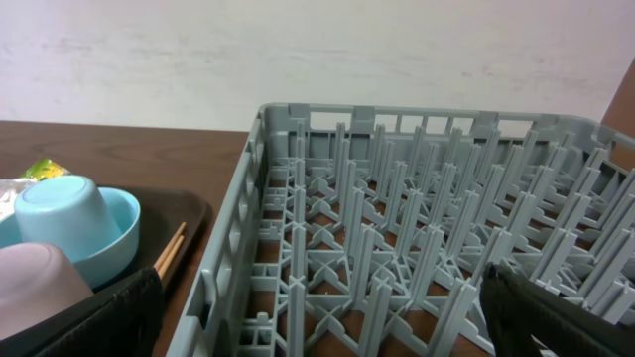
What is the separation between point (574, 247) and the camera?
1.141 feet

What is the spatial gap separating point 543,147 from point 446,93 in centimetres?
17.6

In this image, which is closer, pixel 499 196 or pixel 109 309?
pixel 109 309

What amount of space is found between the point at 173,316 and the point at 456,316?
0.227 meters

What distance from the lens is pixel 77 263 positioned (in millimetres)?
256

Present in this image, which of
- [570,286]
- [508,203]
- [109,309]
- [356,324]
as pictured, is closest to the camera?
[109,309]

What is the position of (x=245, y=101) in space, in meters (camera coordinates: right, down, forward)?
(-0.125, -0.137, 0.584)

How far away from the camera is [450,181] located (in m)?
0.350

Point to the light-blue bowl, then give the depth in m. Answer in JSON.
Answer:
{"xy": [109, 238], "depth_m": 0.291}

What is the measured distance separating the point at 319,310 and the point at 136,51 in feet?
1.716

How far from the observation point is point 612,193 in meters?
0.424

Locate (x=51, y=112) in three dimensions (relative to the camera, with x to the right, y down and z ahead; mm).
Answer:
(-494, -121, 597)

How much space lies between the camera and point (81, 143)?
1.785ft

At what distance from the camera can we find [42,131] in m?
0.579

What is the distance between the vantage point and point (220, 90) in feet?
1.881

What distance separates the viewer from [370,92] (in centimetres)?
57.4

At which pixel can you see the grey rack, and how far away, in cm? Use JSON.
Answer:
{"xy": [398, 247], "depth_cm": 32.6}

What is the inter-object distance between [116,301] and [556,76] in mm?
706
